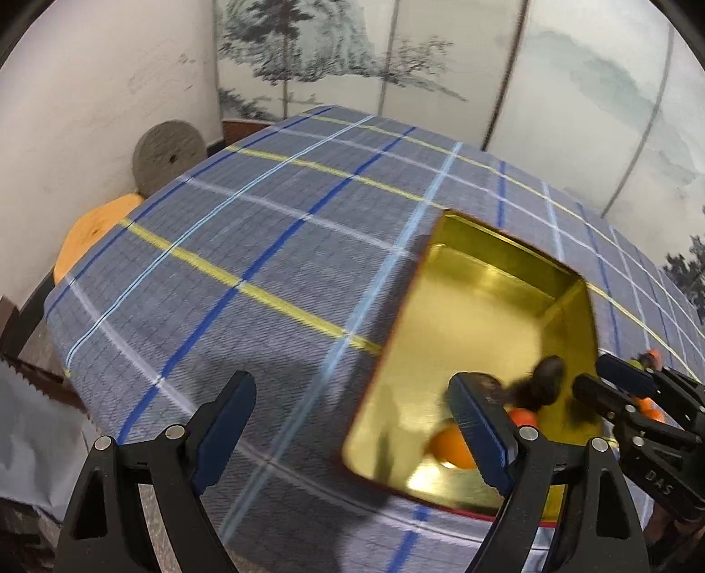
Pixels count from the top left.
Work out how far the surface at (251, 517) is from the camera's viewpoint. 4.7 inches from the camera.
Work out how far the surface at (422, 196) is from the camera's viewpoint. 13.6 inches from the camera.
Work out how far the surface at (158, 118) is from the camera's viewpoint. 39.5 inches from the camera.
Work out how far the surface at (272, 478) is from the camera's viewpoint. 5.4 inches from the camera.
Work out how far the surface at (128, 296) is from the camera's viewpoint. 8.2 inches from the camera.
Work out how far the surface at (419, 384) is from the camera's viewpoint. 7.4 inches from the camera.
